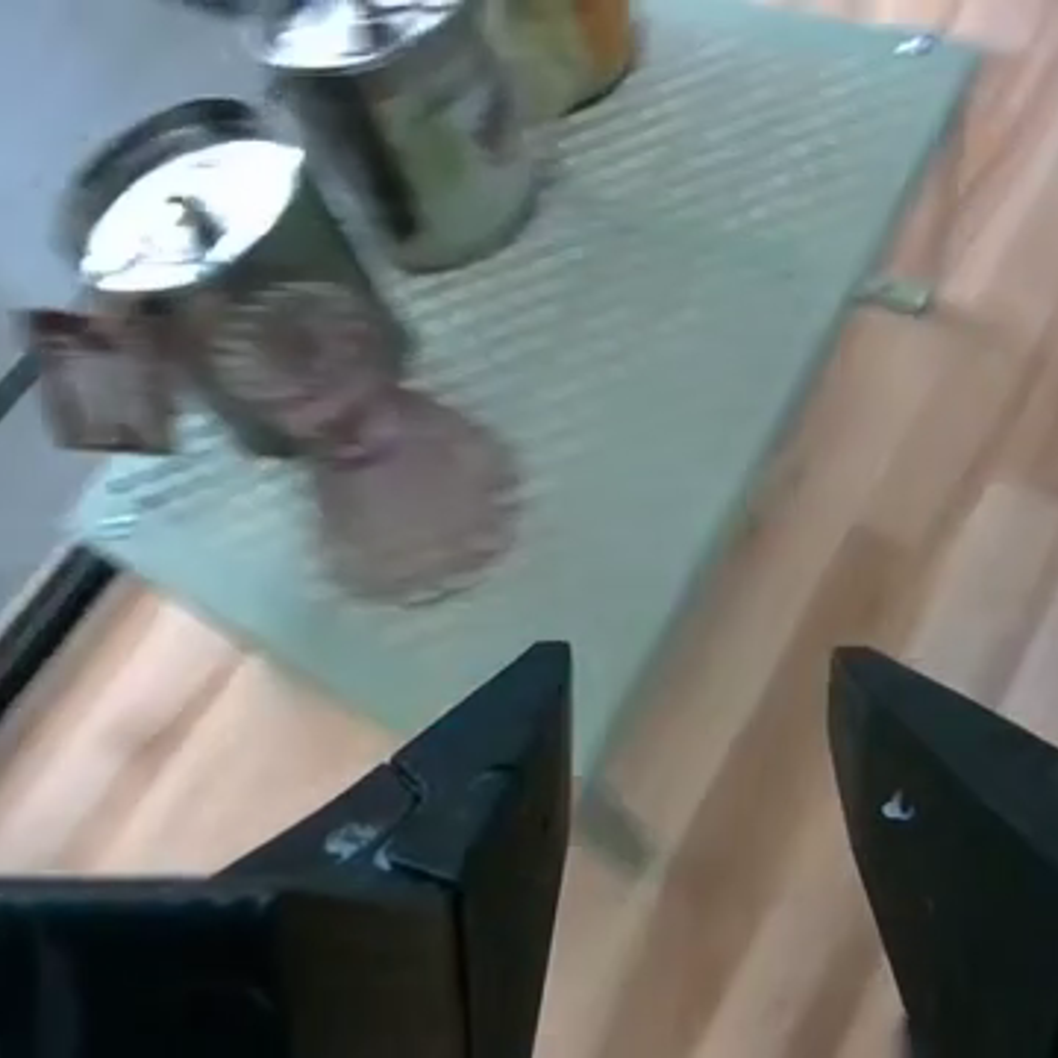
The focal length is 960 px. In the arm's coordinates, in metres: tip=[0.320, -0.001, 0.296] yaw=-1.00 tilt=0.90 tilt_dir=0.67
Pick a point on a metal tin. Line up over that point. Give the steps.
Metal tin: at (198, 221)
Going straight down, the gripper lands at: (733, 994)
Offset right in the picture ≈ -0.133 m
Offset up in the picture ≈ 0.171 m
Picture right, in the arm's axes = (cos(yaw), sin(yaw)) = (cos(-1.00), sin(-1.00)) = (0.540, -0.841)
Picture up, in the arm's axes = (-sin(yaw), cos(yaw)) = (0.841, 0.540)
Move = offset right × picture right + offset up × picture up = -0.133 × (0.540, -0.841) + 0.171 × (0.841, 0.540) = (0.072, 0.204) m
Goal = tip + move = (0.320, -0.001) + (0.072, 0.204) = (0.392, 0.203) m
Distance to move = √(0.072² + 0.204²) = 0.216 m
Lined up before the move (within 0.02 m)? 0.216 ≥ 0.02, so no
